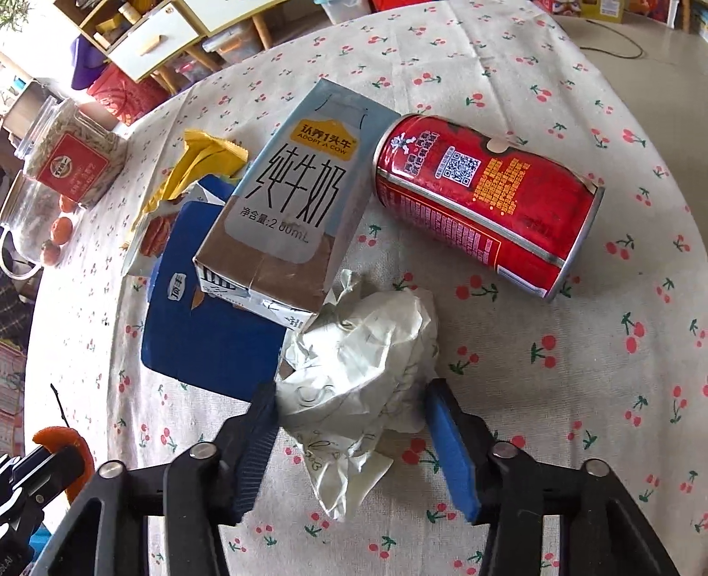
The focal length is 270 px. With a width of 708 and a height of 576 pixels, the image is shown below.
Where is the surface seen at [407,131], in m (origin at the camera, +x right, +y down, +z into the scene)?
(0.023, -0.068, 0.111)

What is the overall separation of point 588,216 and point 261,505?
216 millimetres

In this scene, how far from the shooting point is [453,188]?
0.102m

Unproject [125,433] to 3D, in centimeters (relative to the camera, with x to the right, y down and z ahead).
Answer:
(-20.1, 12.2, 19.2)

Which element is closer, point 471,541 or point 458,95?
point 471,541

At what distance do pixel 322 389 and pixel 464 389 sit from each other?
7.0 centimetres

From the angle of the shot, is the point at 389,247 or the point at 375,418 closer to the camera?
the point at 375,418

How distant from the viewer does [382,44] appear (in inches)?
8.60

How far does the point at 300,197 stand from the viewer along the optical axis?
10.9 centimetres

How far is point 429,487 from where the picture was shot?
121 millimetres

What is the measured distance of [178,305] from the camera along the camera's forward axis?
0.124 meters

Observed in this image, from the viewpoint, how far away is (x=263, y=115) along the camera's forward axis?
9.60 inches

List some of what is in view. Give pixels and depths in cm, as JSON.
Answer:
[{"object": "crumpled paper", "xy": [359, 377], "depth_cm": 9.6}]

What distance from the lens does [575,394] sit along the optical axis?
0.354 feet

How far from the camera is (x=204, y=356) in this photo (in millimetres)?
126

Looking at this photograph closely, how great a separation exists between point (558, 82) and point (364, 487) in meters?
0.291

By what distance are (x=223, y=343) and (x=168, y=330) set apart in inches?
1.09

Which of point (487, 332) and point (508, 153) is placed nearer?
point (508, 153)
